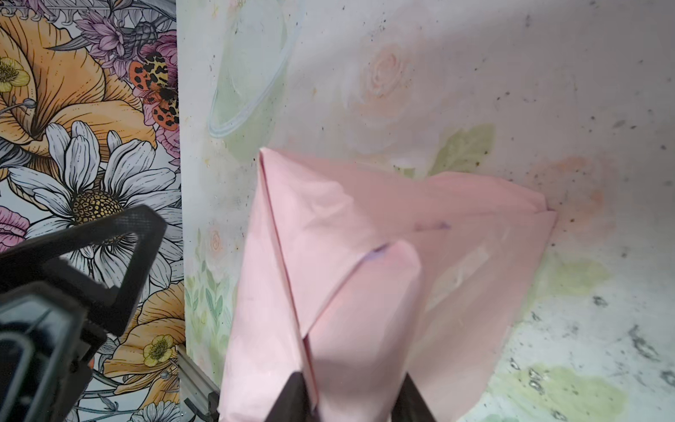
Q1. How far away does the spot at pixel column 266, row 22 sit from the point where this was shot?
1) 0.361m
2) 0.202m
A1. 1

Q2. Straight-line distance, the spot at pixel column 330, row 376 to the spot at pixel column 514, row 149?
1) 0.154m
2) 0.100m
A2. 1

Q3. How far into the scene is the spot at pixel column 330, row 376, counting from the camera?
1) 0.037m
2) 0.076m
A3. 2

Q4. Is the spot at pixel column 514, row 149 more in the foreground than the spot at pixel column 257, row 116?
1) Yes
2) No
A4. 1

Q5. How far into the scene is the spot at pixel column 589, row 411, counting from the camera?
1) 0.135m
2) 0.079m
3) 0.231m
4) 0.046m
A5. 1

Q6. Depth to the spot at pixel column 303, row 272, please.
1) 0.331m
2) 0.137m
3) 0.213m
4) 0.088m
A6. 4

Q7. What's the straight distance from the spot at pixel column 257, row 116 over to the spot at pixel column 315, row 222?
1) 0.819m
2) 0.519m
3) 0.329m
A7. 3

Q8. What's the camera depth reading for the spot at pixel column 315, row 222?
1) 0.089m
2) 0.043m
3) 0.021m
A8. 1

